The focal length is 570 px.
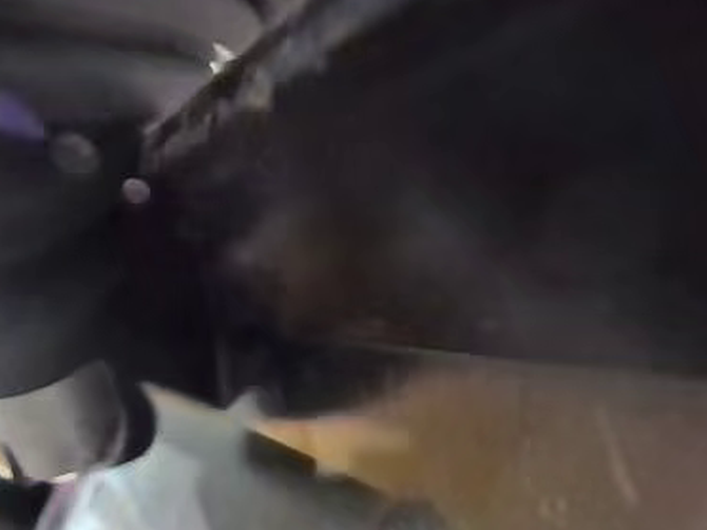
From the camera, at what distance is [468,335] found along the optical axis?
70mm

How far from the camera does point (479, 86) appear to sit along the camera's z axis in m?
0.07

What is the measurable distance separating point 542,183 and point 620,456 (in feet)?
0.09

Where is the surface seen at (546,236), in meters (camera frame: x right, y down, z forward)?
(0.020, -0.003, 0.064)

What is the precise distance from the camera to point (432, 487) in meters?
0.08

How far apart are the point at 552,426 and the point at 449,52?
0.134ft

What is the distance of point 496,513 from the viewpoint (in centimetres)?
6.5

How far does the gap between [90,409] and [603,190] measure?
62mm

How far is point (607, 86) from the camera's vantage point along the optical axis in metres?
0.06

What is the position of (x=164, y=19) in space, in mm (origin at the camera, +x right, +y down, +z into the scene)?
(-17, -22, 50)

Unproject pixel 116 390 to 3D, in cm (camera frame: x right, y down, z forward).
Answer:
(-3.0, 1.6, 6.9)

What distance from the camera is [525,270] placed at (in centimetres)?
6.6

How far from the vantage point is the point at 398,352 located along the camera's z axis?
2.94 inches

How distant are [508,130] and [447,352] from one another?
26 mm

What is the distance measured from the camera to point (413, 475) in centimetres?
7.9

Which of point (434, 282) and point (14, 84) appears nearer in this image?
point (14, 84)

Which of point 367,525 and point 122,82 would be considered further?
point 367,525

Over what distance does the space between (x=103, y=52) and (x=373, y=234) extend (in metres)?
0.04

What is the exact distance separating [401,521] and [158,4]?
0.07 metres

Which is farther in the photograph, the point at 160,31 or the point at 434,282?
the point at 434,282

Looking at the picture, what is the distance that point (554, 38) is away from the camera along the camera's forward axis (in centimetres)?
6.2
